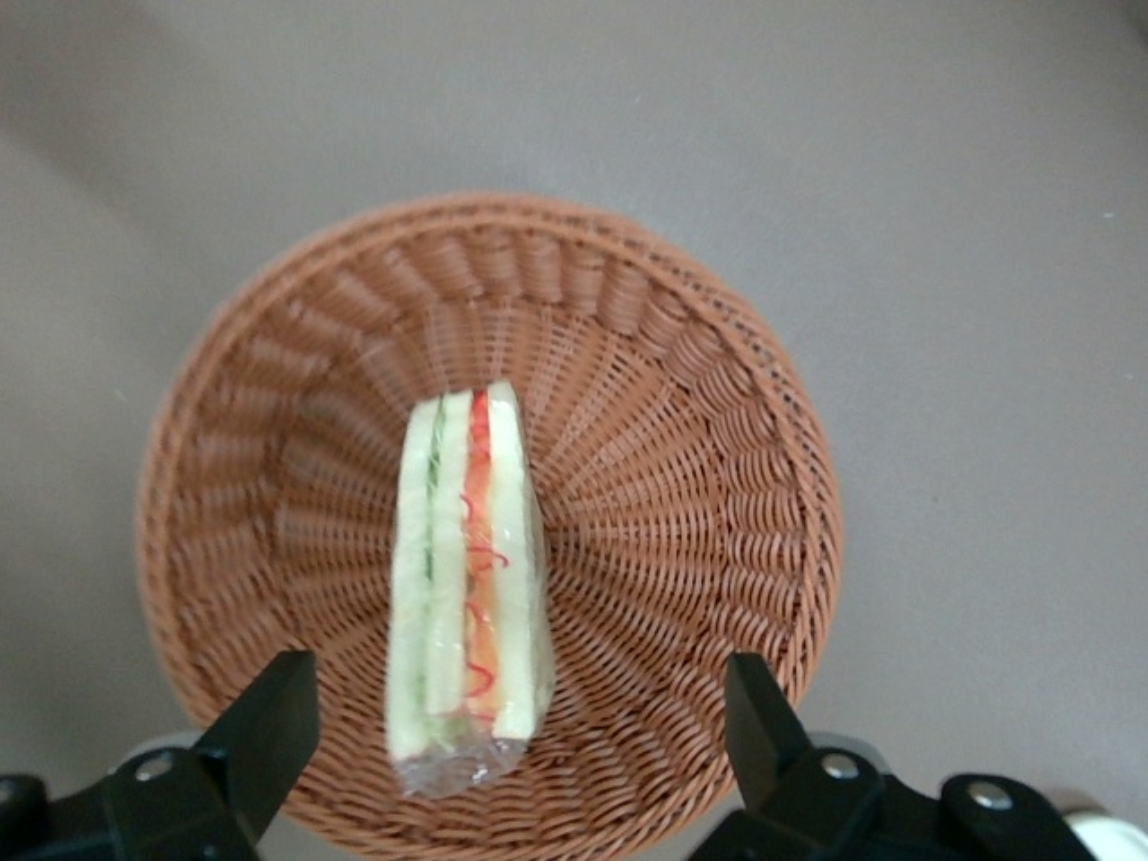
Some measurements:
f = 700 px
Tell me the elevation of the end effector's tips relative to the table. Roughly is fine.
18 cm
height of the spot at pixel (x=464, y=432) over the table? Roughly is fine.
6 cm
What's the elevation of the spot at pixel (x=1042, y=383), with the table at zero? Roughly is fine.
0 cm
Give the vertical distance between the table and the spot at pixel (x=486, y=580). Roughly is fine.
10 cm
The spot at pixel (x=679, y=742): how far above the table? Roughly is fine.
4 cm
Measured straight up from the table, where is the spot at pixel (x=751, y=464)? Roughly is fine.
3 cm
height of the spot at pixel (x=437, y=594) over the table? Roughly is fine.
10 cm
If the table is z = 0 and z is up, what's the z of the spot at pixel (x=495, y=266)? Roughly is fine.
3 cm
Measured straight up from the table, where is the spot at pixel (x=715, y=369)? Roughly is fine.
3 cm
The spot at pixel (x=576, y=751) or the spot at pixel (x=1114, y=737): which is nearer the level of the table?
the spot at pixel (x=1114, y=737)
